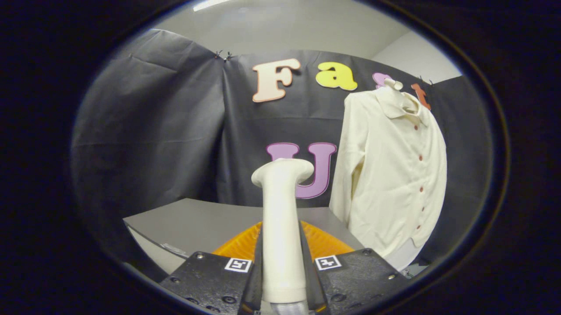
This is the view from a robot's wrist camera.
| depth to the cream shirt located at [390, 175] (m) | 0.267 |
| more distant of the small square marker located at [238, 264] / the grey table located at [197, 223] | grey table |
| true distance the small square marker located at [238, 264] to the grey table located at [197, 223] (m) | 0.287 |
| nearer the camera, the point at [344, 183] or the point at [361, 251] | point at [361, 251] |
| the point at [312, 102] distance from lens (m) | 0.631 |
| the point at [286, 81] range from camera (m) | 0.633 |
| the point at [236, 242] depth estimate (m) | 0.096 |
